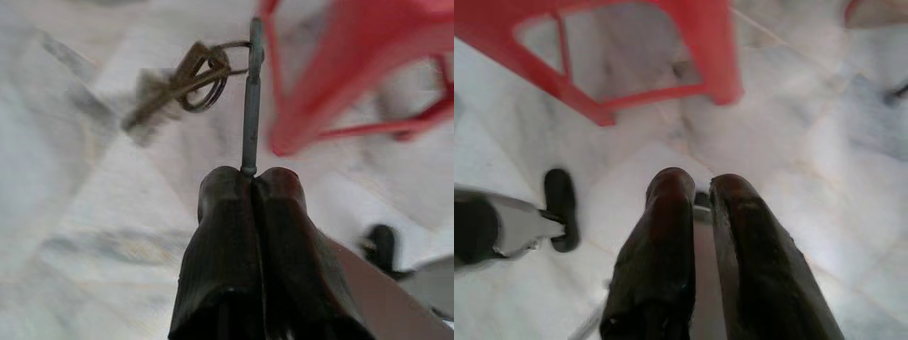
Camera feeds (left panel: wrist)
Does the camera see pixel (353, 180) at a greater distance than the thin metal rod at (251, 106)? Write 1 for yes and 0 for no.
1

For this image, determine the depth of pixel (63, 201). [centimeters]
66.9 centimeters

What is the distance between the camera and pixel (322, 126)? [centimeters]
44.5 centimeters

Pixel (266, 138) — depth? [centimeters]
64.7 centimeters

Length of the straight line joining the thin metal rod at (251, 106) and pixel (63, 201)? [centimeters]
69.8 centimeters

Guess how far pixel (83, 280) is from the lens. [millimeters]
651 millimeters

